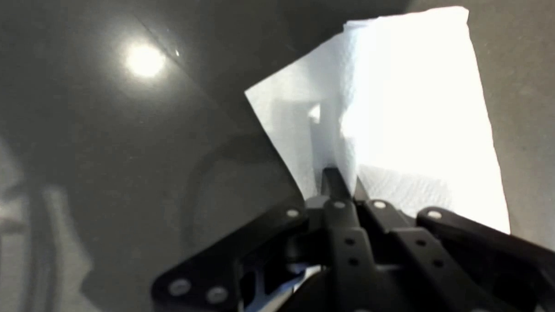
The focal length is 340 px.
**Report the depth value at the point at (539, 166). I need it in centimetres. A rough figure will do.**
18

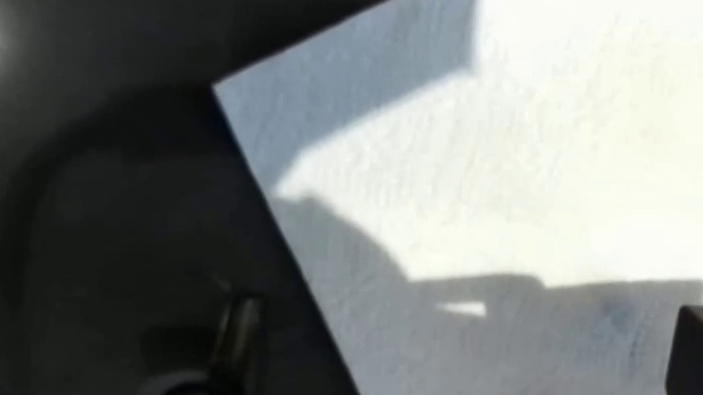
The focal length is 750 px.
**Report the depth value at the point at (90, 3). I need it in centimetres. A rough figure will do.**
14

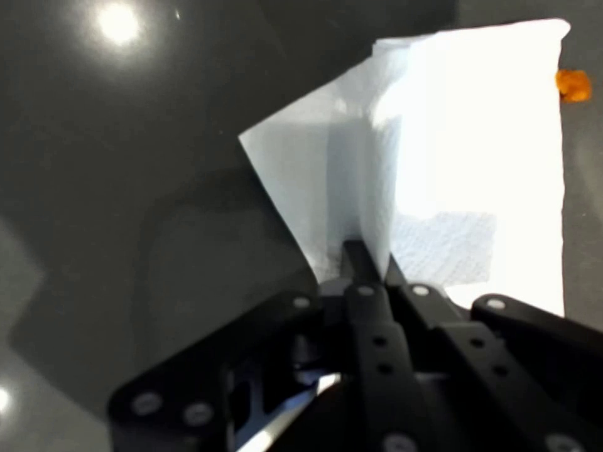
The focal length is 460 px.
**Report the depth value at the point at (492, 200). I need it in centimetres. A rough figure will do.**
17

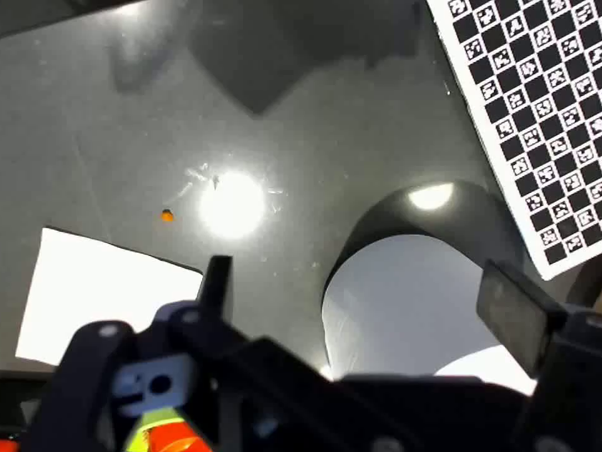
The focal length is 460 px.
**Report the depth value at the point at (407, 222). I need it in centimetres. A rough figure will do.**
48

